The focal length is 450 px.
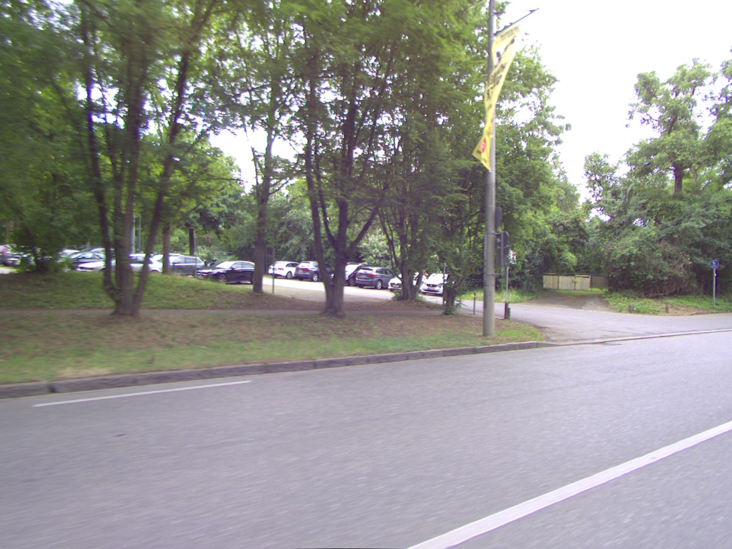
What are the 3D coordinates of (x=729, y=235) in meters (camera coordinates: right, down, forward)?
(21.81, -2.24, 27.96)

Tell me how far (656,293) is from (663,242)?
2.95 meters

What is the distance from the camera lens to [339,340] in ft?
34.9

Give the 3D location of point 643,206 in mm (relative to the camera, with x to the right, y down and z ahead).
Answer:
(18416, -4349, 30705)

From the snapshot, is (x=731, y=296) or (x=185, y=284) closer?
(x=185, y=284)

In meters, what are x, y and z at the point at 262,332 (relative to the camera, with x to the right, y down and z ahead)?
(-2.46, 1.32, 10.61)

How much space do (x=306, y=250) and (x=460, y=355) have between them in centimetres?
3668

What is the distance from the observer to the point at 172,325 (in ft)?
33.1

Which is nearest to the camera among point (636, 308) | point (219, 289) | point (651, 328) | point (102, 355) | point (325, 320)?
point (102, 355)

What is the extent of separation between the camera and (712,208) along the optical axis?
87.9ft

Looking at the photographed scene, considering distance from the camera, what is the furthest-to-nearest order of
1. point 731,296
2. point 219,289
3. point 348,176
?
1. point 731,296
2. point 219,289
3. point 348,176

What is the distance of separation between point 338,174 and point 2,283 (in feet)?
41.3

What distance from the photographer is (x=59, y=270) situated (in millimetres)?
17720

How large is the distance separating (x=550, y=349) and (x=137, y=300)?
31.8 ft

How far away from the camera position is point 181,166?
416 inches

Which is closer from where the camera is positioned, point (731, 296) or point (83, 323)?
point (83, 323)

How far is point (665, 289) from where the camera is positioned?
27710 millimetres

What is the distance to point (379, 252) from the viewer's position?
3800cm

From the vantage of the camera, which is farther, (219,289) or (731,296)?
(731,296)

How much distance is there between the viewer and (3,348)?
7821 millimetres

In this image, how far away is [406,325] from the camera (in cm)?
1285

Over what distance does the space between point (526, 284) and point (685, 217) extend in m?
9.45

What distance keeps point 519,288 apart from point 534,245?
3.48 m
